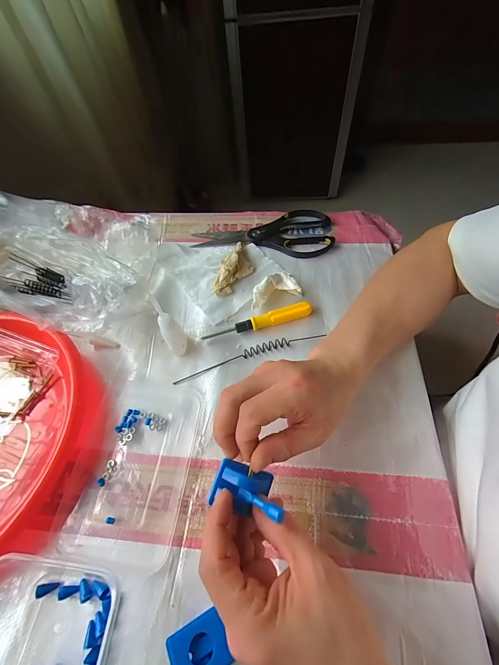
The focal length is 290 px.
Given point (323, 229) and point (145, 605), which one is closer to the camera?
point (145, 605)

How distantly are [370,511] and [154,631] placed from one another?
204 mm

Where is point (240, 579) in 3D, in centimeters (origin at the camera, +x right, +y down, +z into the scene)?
(-0.5, 14.8, 17.1)

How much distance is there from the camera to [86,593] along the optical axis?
0.793ft

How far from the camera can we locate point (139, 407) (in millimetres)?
325

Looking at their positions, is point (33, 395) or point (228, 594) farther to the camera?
point (33, 395)

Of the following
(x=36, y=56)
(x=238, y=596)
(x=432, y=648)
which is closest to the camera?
(x=238, y=596)

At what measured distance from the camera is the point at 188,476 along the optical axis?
0.287m

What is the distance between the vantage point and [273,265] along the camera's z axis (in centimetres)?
42.6

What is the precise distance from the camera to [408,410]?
1.006 feet

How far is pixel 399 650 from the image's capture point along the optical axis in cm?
20.8

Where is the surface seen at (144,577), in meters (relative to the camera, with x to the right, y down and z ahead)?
(-0.091, 0.213, 0.247)

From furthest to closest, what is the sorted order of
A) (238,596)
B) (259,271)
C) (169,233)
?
(169,233) → (259,271) → (238,596)

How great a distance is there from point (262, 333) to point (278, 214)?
24.2 centimetres

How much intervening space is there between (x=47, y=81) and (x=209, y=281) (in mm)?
842

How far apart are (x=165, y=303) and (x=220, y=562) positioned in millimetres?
310

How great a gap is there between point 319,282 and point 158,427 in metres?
0.281

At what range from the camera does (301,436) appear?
0.223m

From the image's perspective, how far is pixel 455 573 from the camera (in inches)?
9.20

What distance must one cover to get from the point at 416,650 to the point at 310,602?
12.3cm

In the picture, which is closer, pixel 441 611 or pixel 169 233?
pixel 441 611

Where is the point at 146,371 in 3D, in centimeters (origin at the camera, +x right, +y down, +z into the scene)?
(-12.8, 4.8, 35.5)

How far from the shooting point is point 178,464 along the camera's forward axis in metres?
0.293
